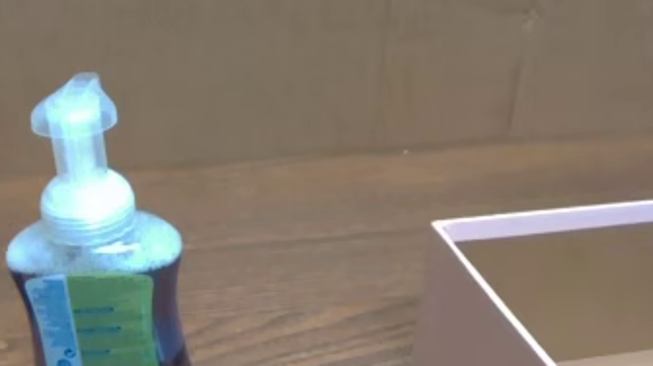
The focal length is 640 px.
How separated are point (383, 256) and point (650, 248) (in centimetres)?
18.3

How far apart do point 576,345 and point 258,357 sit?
0.18 meters

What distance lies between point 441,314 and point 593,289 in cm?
10.2

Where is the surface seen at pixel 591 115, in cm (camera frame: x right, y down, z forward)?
(28.0, -7.0, 71.4)

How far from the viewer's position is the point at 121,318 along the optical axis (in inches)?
11.02

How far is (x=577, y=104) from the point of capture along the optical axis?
703mm

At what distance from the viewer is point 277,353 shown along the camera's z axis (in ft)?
1.22

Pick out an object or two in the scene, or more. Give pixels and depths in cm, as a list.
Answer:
- cardboard wall (258,12): 57.2 cm

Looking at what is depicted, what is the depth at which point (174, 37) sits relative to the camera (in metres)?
0.56

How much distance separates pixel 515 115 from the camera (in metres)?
0.69

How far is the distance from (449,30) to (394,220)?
211mm

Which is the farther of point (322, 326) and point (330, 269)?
point (330, 269)

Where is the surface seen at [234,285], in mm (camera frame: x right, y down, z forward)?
(-64, 71, 433)

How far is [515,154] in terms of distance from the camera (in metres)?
0.67

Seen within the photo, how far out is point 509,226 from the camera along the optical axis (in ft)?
1.05

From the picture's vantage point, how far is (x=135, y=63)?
0.56m

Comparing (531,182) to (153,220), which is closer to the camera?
(153,220)
